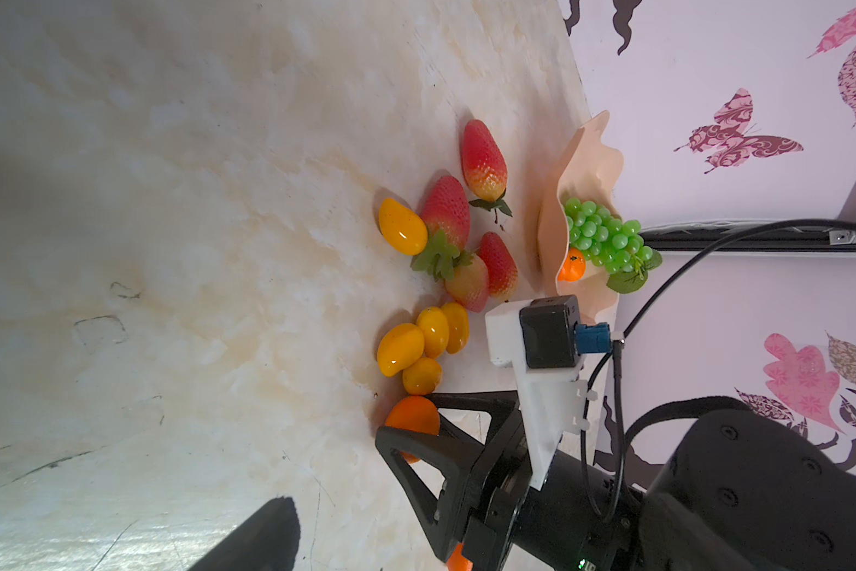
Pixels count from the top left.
Prompt: What depth would a depth sensor at the camera report for the small strawberry at x=485, y=169 (cm)?
Response: 28.9

Prompt: Please check if the small strawberry at x=485, y=169's width goes beyond 2cm. Return a boolean.
Response: True

Prompt: Which has the lower depth value, the fruit bowl or the black strip at x=802, y=240?
Response: fruit bowl

